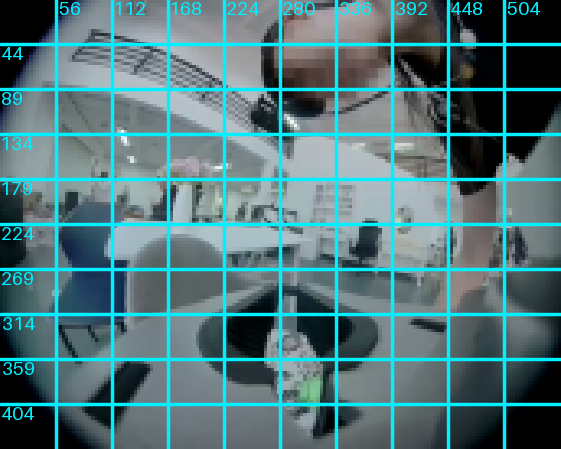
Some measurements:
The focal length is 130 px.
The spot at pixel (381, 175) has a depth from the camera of 8.1 ft.
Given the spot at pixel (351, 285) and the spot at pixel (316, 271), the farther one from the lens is the spot at pixel (316, 271).
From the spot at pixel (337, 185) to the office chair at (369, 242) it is 4.8 ft.
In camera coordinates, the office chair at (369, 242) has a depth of 8.0 ft.
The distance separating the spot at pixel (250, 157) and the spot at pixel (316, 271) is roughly 11.2 ft.
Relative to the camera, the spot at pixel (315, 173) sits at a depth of 11.0 ft.
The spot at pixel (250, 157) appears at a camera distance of 11.6 ft.
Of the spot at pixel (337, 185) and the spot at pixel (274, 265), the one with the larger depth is the spot at pixel (337, 185).
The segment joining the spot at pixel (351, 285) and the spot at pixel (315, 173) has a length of 9.1 ft.
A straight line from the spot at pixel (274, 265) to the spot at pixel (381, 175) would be 9.9 ft long.
